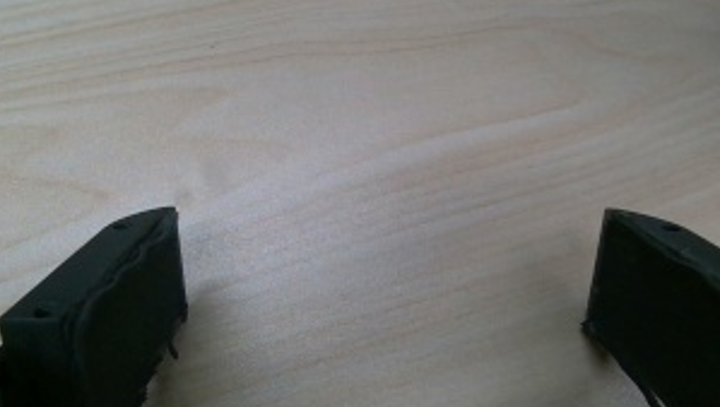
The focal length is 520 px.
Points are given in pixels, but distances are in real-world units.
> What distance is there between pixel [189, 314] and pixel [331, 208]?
About 1.4 in, straight-line.
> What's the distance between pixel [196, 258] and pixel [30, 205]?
Close to 1.6 in.
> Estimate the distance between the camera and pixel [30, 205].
Pixel [30, 205] sits about 4.4 in away.
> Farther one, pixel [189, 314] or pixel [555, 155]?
Pixel [555, 155] is further.
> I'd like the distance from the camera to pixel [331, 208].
Roughly 4.5 in.
